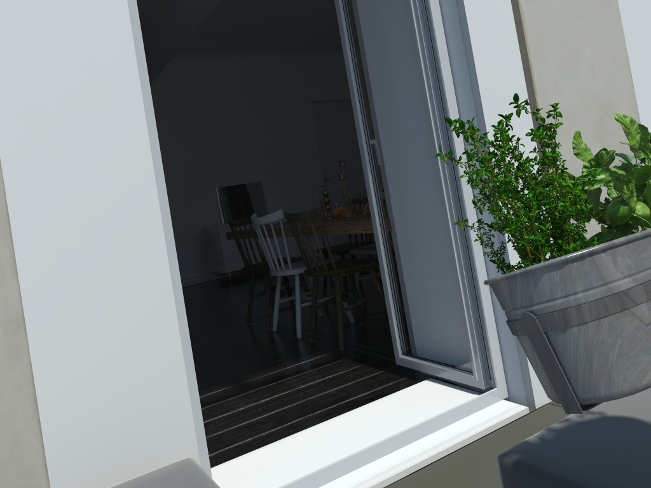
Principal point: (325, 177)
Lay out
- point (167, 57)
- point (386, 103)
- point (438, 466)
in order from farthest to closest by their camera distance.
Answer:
point (386, 103), point (167, 57), point (438, 466)

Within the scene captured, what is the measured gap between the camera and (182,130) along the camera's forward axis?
25.0 ft

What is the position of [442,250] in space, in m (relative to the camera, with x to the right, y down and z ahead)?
(3.33, 2.08, 15.88)

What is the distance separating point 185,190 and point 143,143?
247 inches

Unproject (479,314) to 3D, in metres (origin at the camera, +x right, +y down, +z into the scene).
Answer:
(0.60, 0.53, 2.17)

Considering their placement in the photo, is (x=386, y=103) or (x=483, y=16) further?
(x=386, y=103)

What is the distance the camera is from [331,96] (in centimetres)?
885

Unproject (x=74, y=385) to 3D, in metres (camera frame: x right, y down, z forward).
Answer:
(-0.58, 0.48, 1.28)

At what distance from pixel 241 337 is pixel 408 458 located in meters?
2.32

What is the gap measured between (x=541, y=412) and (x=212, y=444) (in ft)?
4.06

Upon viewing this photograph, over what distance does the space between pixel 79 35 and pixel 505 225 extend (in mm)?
1143

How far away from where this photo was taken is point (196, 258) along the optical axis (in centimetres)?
751

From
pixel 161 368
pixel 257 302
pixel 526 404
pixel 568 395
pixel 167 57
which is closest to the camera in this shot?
pixel 568 395

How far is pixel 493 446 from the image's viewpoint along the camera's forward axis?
1.80m

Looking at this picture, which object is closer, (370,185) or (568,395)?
(568,395)

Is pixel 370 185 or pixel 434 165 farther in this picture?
pixel 434 165

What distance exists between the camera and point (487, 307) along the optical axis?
83.2 inches

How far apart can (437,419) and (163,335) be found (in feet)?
3.47

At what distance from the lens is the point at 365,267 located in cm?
333

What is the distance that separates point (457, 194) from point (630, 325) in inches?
63.3

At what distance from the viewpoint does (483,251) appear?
214 centimetres

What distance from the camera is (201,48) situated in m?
7.51

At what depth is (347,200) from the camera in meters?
3.93
